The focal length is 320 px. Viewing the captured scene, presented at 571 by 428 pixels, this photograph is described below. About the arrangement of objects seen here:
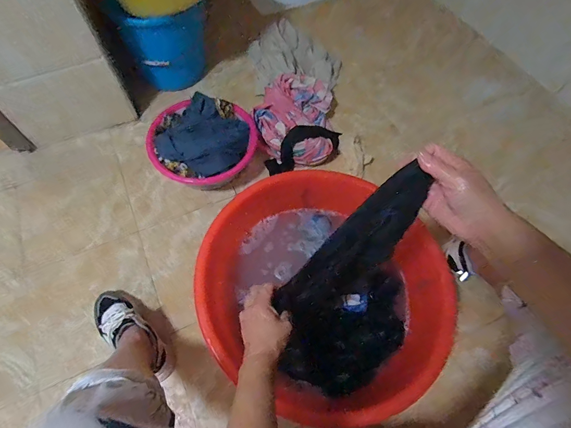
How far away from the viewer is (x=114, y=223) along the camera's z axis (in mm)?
853

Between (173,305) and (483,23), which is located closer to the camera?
(173,305)

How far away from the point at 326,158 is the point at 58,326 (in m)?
0.836

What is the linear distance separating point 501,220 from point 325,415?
50.8 cm

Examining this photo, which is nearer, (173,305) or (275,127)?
(173,305)

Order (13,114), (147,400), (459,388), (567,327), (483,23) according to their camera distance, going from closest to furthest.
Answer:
(567,327) < (147,400) < (459,388) < (13,114) < (483,23)

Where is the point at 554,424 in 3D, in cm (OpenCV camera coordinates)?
(29.7, 23.3, 37.9)

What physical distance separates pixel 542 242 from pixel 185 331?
698mm

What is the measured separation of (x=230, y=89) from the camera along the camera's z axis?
1.170 metres

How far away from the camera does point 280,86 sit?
1045 mm

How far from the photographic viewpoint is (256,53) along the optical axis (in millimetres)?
1137

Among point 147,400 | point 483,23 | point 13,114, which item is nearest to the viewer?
point 147,400

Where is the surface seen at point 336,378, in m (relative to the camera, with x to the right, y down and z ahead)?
(0.107, 0.351, 0.695)

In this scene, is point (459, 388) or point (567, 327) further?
point (459, 388)

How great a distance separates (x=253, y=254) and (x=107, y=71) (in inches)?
26.39

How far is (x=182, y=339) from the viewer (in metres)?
0.743

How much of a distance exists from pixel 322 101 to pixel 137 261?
2.444 ft

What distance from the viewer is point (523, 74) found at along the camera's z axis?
1.227m

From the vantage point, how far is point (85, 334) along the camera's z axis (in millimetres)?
723

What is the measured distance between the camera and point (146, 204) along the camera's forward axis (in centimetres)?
88.7

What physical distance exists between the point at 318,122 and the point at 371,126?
0.199 metres

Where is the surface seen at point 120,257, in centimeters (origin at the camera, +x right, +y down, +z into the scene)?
(-43.7, 11.5, 81.3)

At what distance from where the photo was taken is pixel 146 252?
823 mm
